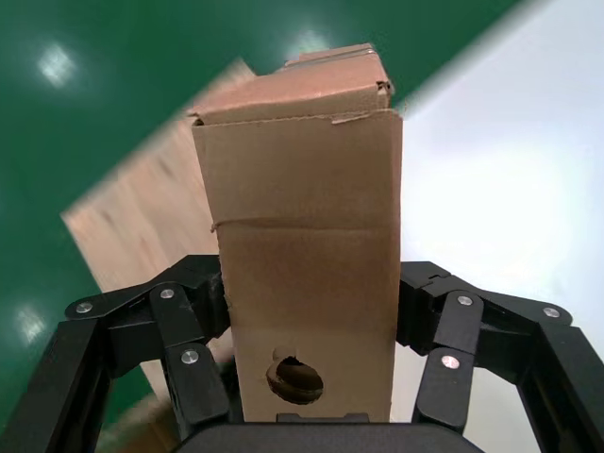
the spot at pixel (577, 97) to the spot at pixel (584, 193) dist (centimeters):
11.1
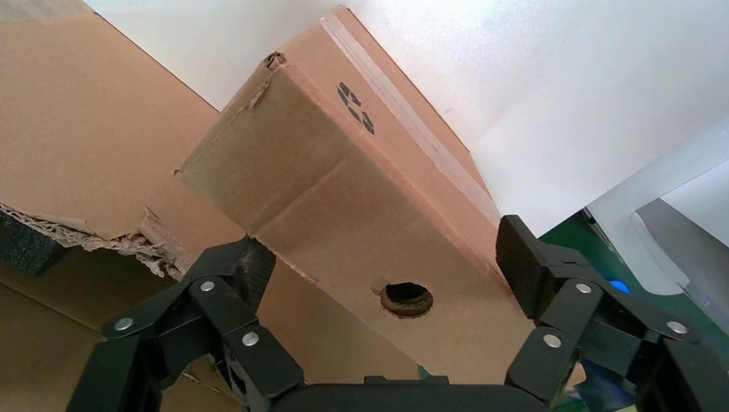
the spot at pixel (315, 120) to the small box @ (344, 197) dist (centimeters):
2.7
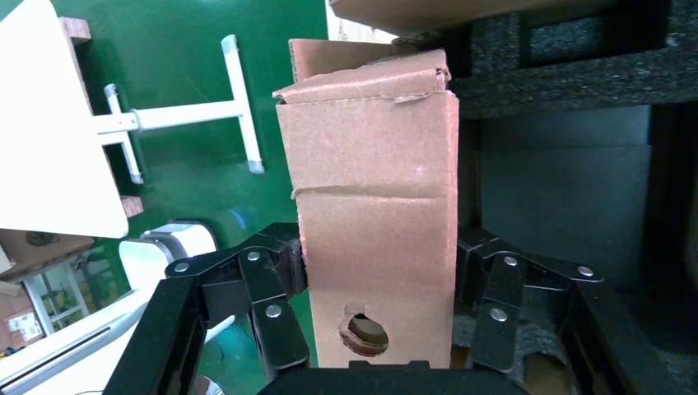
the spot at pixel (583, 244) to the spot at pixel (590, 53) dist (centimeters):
19.5
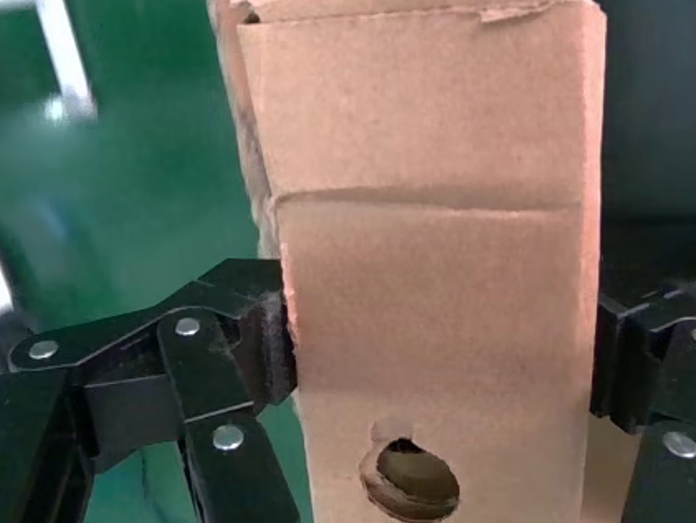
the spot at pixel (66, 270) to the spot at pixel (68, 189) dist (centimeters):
24.5
